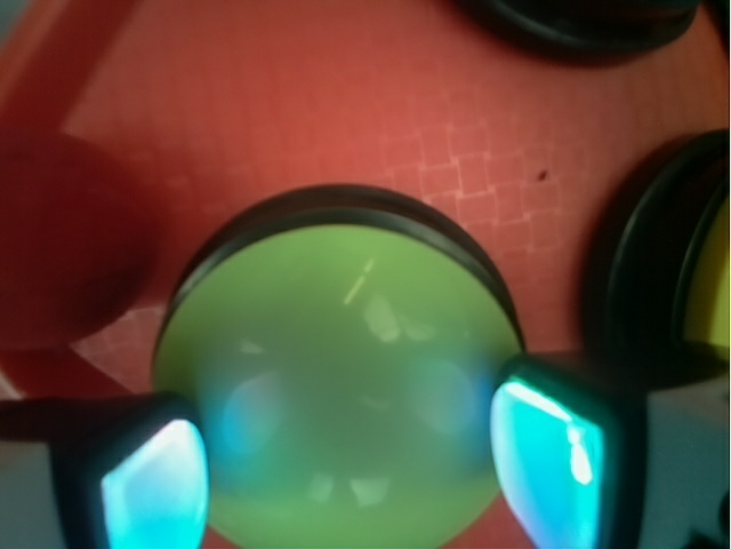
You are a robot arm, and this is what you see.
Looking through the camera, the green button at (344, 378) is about 0.06 m away.
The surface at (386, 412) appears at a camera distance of 0.07 m.
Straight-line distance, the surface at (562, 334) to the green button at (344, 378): 0.07 m.
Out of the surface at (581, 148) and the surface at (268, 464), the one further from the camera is the surface at (581, 148).
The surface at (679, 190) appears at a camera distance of 0.08 m.
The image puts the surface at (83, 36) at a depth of 0.08 m.
